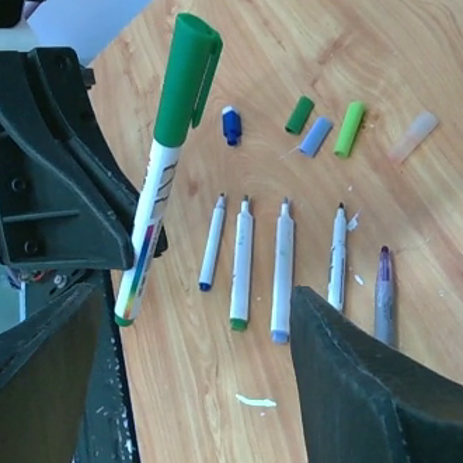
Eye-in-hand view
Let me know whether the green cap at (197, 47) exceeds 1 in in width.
no
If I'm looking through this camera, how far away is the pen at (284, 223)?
40.3 cm
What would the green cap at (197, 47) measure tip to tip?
4.1 cm
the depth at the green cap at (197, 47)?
15.3 cm
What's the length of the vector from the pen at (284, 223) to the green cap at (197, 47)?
26.0 cm
